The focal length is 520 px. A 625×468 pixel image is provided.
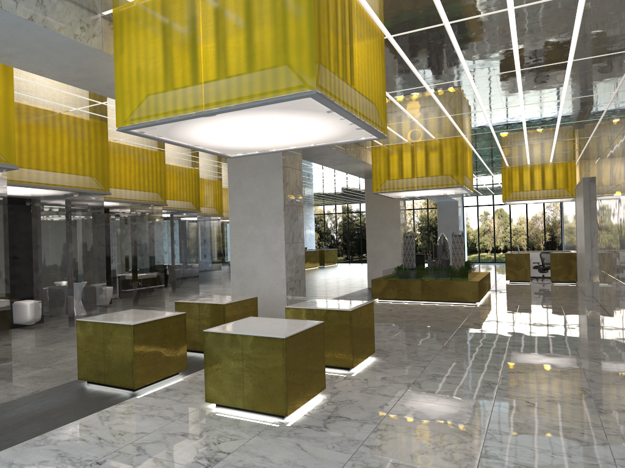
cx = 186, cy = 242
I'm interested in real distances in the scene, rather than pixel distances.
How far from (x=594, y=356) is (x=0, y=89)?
1239 cm

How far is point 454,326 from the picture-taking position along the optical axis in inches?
554

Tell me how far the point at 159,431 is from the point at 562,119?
16045mm

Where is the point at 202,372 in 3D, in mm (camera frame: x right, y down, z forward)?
(311, 2450, 9795)

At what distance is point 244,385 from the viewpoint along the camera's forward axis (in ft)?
23.8

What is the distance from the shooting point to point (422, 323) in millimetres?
14684

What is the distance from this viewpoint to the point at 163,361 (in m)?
9.04

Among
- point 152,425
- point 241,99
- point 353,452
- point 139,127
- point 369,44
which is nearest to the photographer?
point 353,452

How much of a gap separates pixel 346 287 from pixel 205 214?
812 centimetres

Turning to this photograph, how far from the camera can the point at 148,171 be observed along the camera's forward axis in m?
18.8

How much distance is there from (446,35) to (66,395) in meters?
8.86

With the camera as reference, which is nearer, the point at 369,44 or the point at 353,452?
the point at 353,452

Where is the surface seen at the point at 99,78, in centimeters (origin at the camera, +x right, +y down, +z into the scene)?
(-151, -287, 915)

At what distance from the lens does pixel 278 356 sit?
6962 millimetres

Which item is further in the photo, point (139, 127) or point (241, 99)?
point (139, 127)

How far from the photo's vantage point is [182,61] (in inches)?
277

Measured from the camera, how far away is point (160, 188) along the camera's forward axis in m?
19.4

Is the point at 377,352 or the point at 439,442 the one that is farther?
the point at 377,352

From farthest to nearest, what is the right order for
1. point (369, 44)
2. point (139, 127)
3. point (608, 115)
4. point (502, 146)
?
point (502, 146) → point (608, 115) → point (369, 44) → point (139, 127)

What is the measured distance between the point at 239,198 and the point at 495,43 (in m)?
6.70

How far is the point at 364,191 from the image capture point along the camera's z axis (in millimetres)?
38482

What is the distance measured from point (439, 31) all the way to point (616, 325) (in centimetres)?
1014

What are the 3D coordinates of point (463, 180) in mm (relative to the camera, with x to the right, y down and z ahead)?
(9647, -2151, 18084)
